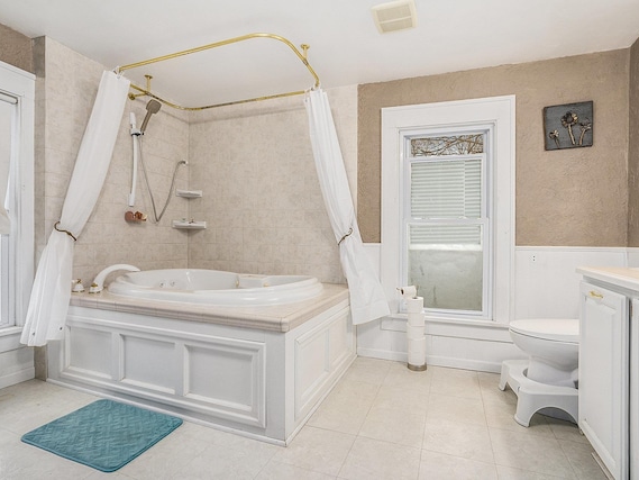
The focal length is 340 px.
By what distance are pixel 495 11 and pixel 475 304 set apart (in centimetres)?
197

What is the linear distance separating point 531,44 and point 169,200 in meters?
3.16

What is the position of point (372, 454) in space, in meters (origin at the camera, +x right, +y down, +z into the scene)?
(0.25, 0.99, 1.56)

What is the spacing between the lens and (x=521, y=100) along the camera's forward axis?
2428 mm

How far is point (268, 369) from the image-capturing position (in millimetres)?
1653

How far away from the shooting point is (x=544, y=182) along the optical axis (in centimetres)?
238

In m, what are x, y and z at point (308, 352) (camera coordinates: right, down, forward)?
(-0.06, 0.63, 1.90)

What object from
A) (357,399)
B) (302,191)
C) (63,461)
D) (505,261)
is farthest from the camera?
(302,191)

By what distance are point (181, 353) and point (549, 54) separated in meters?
3.07

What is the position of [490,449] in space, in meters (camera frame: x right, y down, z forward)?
(0.81, 0.99, 1.59)

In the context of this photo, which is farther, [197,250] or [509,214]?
[197,250]

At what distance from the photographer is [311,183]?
2994 millimetres

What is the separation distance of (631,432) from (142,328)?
7.37 ft

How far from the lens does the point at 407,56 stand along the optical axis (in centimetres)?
240

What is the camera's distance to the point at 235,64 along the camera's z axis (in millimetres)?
2577

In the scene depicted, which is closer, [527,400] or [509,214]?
[527,400]

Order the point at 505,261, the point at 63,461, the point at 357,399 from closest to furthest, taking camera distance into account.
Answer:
the point at 63,461 < the point at 357,399 < the point at 505,261

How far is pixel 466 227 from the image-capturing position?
265 cm

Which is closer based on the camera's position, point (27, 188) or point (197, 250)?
point (27, 188)

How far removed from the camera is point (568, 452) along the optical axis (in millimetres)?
1546

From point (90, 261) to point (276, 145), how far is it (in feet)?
5.72

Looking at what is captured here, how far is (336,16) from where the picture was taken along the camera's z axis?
1.99 m

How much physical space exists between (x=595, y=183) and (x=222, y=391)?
273 cm
